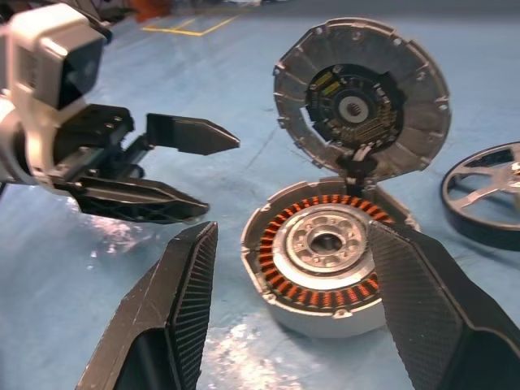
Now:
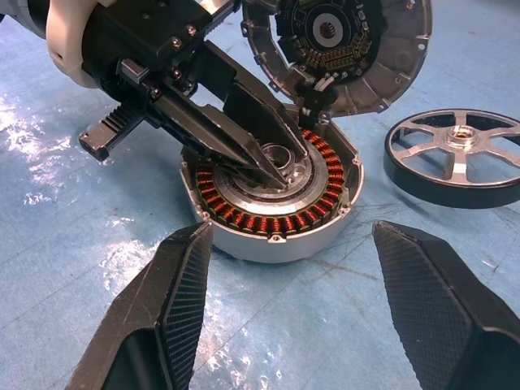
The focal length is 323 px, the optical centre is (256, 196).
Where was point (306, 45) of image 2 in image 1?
[338, 125]
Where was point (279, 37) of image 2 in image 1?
[313, 123]
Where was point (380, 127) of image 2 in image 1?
[434, 175]
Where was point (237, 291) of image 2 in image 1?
[314, 371]
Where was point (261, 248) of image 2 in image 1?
[328, 324]
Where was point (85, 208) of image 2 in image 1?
hidden
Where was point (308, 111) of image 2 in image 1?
[353, 180]
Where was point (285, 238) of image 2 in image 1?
[350, 311]
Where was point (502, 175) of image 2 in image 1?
out of view
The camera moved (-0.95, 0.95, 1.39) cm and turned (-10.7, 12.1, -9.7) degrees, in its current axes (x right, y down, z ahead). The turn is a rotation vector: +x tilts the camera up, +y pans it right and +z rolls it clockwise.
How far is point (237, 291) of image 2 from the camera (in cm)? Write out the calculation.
In image 1: (314, 371)
Lens distortion: small
Corrected for the turn = (314, 371) rotated by (10.7, -12.1, 9.7) degrees = (221, 300)
Shift in x = 221 - 237 = -16 px
Pixels from centre = 221 - 256 = -35 px
Depth = (focal length * move right - pixels from centre * move ahead) / shift = (323 * (-0.95) - (-35) * 1.39) / (-16) = (-306.85 - (-48.65)) / (-16) = -258.2 / (-16) = 16.1 cm
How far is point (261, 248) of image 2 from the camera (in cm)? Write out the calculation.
In image 1: (328, 324)
Lens distortion: small
Corrected for the turn = (328, 324) rotated by (10.7, -12.1, 9.7) degrees = (241, 261)
Shift in x = 241 - 261 = -20 px
Pixels from centre = 241 - 256 = -15 px
Depth = (focal length * move right - pixels from centre * move ahead) / shift = (323 * (-0.95) - (-15) * 1.39) / (-20) = (-306.85 - (-20.85)) / (-20) = -286 / (-20) = 14.3 cm
